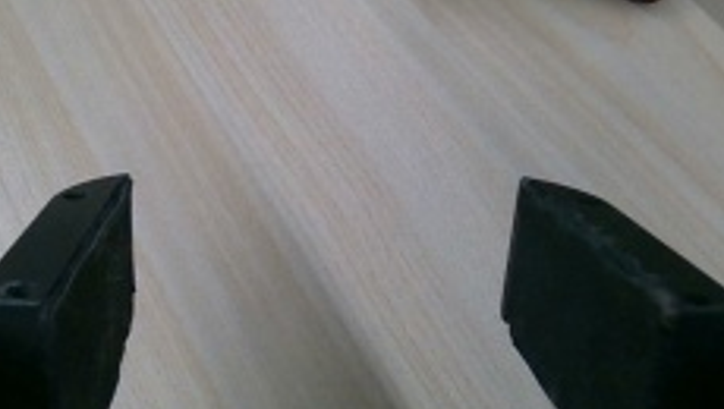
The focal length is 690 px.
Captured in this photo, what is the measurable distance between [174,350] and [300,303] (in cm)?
3.0

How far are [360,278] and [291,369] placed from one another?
0.085 feet

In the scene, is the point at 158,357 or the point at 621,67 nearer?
the point at 158,357

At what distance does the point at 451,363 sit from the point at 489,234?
3.1 centimetres

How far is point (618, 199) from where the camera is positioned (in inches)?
6.71

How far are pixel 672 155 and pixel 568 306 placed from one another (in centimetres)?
10.1

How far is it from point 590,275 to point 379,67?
105 mm

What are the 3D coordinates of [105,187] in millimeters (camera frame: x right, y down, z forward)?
(-36, -2, 92)

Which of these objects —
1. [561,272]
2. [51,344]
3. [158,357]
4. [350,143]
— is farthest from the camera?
[350,143]

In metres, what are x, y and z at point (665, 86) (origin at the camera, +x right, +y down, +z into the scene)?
(0.074, -0.030, 0.181)

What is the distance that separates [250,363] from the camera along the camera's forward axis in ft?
0.496

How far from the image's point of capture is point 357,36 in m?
0.180

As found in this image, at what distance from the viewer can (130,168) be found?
0.537 feet

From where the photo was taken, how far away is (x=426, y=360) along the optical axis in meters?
0.154

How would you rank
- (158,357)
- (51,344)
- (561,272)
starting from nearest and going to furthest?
1. (51,344)
2. (561,272)
3. (158,357)

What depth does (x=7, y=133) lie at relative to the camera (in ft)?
0.539

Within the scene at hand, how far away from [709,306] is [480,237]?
3.64 inches

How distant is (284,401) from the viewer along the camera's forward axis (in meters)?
0.149

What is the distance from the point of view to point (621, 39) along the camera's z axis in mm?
185

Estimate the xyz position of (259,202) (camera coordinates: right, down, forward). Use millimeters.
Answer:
(-25, 0, 163)

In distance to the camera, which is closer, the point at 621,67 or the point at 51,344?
the point at 51,344

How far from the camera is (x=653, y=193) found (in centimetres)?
17.2
